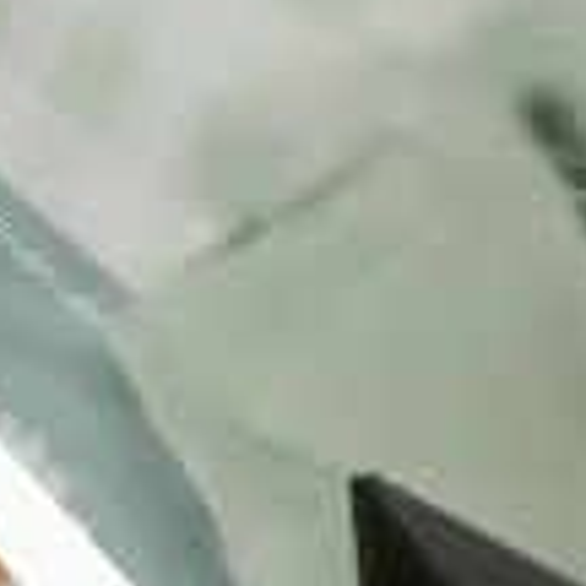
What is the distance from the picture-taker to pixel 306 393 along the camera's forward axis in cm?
40.9

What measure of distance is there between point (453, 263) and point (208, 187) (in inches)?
4.18

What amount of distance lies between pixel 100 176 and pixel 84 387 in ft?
0.273

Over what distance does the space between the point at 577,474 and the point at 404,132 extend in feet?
0.383

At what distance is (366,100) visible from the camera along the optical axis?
0.407m

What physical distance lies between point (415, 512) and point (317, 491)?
22.7cm

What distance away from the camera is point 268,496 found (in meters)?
0.419

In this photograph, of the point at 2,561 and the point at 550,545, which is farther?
the point at 2,561

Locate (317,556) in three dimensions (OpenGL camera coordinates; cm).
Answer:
(0.7, -8.5, -40.7)

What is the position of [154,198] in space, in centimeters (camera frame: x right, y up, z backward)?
(-5.1, 3.5, -46.2)

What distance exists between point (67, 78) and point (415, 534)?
355mm

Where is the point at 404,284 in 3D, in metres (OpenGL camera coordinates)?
(0.033, 0.003, -0.388)

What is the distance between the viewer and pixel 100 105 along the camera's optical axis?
0.479 meters

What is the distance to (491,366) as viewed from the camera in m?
0.370

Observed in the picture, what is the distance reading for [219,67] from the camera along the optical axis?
444 millimetres

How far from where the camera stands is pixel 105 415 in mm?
474

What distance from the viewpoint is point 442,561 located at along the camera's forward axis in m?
0.165

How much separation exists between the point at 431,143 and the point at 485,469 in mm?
98

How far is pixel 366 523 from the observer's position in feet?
0.628
